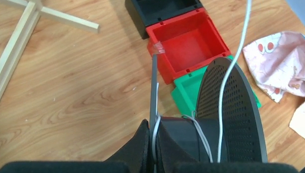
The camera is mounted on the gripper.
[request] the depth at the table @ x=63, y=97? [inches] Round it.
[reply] 18 inches
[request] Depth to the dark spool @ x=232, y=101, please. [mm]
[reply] 168 millimetres
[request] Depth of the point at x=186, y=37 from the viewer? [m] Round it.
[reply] 0.54 metres
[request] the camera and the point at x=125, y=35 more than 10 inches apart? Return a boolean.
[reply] True
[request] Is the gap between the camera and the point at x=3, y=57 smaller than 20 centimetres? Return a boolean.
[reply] False
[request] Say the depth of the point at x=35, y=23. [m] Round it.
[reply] 0.48 metres
